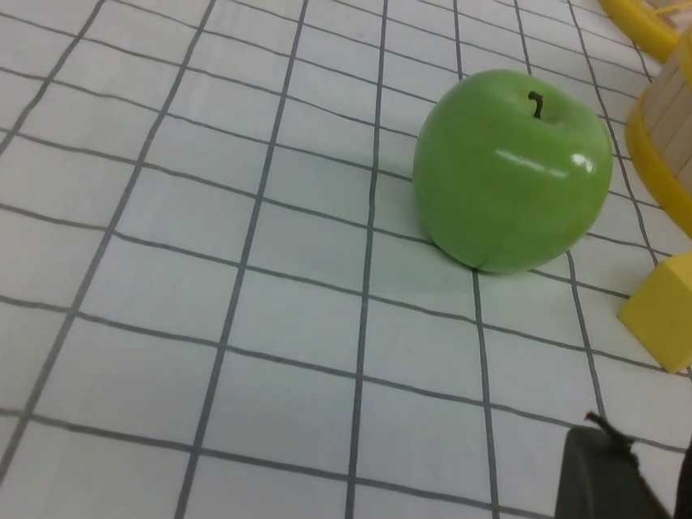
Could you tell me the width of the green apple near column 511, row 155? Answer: Maybe 7.7 cm.
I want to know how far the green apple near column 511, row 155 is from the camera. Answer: Around 26.4 cm.
